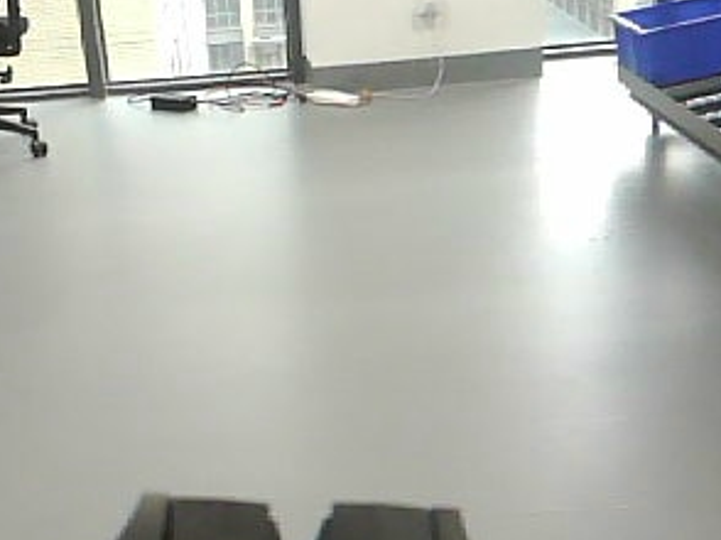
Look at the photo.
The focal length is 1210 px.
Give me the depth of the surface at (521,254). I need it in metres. approximately 2.886 m
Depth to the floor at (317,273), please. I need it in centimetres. approximately 285.4 cm
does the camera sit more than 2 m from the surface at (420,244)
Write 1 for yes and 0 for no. 1
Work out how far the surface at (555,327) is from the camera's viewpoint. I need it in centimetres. approximately 249.8 cm
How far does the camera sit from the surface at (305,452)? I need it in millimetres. approximately 2064 mm
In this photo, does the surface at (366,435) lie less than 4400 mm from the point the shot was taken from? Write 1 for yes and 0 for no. 1
